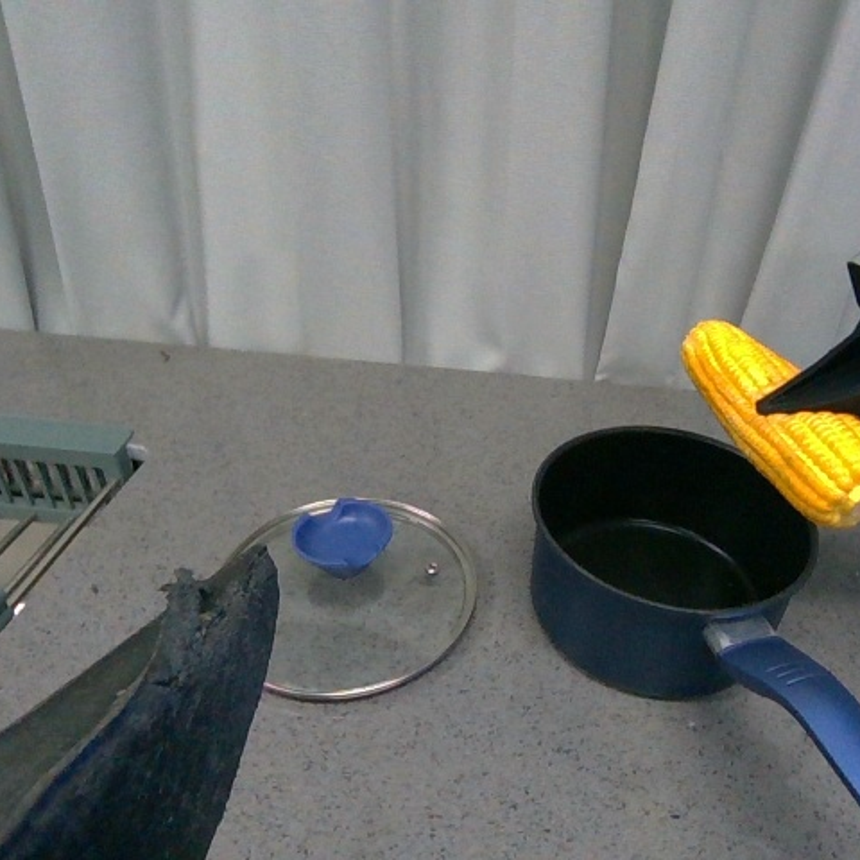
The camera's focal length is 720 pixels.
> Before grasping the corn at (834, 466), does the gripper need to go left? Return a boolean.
False
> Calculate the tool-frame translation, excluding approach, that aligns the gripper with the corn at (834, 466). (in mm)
Right by 134 millimeters; down by 99 millimeters
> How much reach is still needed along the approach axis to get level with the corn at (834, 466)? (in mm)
Roughly 185 millimeters
